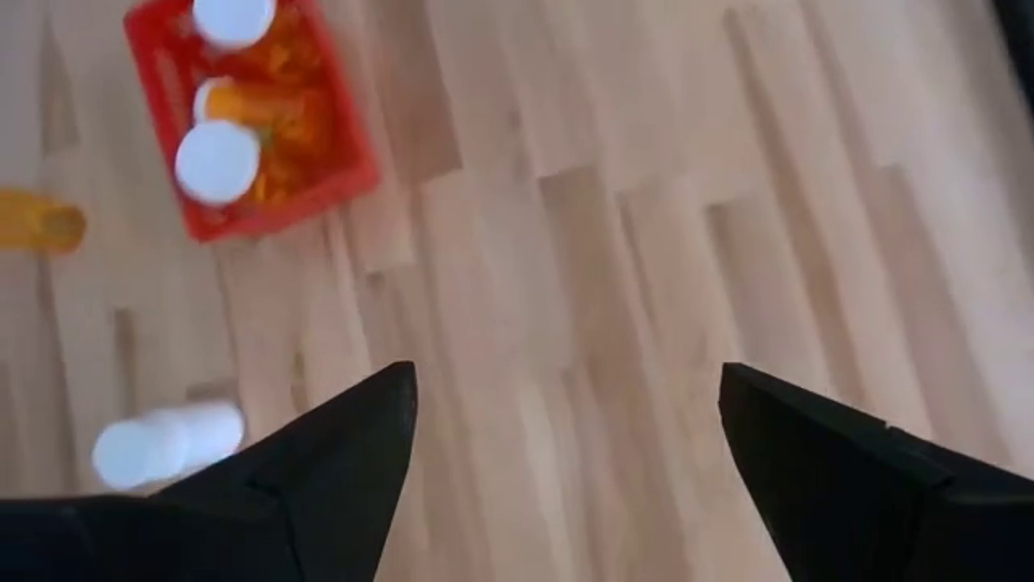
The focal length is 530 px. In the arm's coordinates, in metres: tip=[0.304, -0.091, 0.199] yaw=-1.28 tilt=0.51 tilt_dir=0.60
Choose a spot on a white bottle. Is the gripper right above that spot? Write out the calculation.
White bottle: pixel (152, 447)
Where the gripper would land: (600, 365)
Offset right in the image ≈ -0.235 m
Offset up in the image ≈ -0.043 m
Image right, in the arm's axes = (cos(yaw), sin(yaw)) = (cos(-1.28), sin(-1.28)) = (0.287, -0.958)
Image up, in the arm's axes = (-sin(yaw), cos(yaw)) = (0.958, 0.287)
Move = offset right × image right + offset up × image up = -0.235 × (0.287, -0.958) + (-0.043) × (0.958, 0.287) = (-0.109, 0.213) m
Target = tip + move = (0.304, -0.091) + (-0.109, 0.213) = (0.195, 0.122) m
Length of the move = √((-0.109)² + 0.213²) = 0.239 m
Lined up (within 0.02 m)? 0.239 ≥ 0.02, so no
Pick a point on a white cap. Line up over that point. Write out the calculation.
White cap: pixel (220, 147)
Where the gripper would land: (600, 365)
Offset right in the image ≈ -0.201 m
Offset up in the image ≈ 0.117 m
Image right, in the arm's axes = (cos(yaw), sin(yaw)) = (cos(-1.28), sin(-1.28)) = (0.287, -0.958)
Image up, in the arm's axes = (-sin(yaw), cos(yaw)) = (0.958, 0.287)
Move = offset right × image right + offset up × image up = -0.201 × (0.287, -0.958) + 0.117 × (0.958, 0.287) = (0.054, 0.226) m
Target = tip + move = (0.304, -0.091) + (0.054, 0.226) = (0.358, 0.135) m
Length of the move = √(0.054² + 0.226²) = 0.232 m
Lined up already (within 0.02 m)? 0.232 ≥ 0.02, so no
